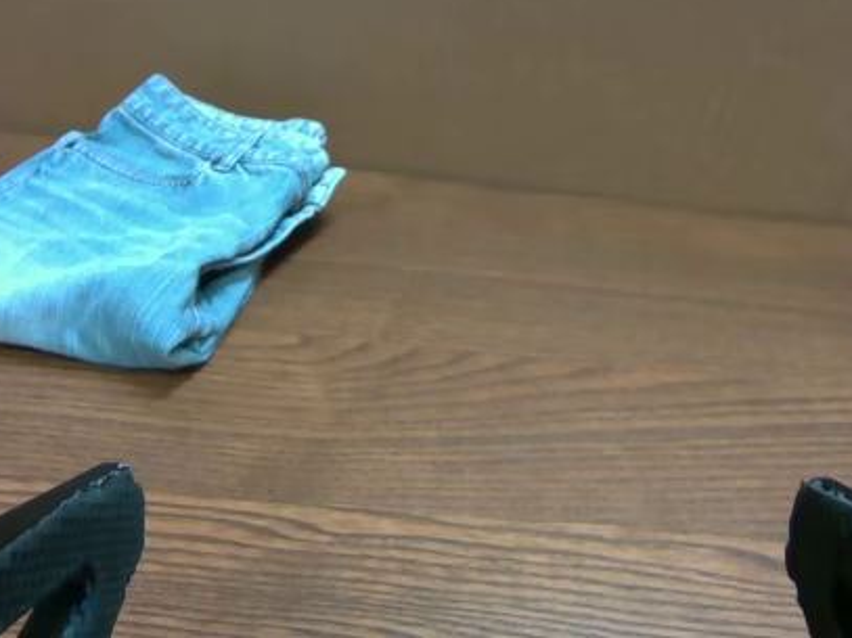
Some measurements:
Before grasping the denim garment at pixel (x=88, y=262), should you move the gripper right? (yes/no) No.
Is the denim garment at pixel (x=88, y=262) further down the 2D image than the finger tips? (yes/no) No.
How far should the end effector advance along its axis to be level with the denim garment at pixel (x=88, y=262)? 0.268 meters.
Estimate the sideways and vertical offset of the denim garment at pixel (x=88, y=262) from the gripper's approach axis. 0.213 meters to the left and 0.094 meters down.
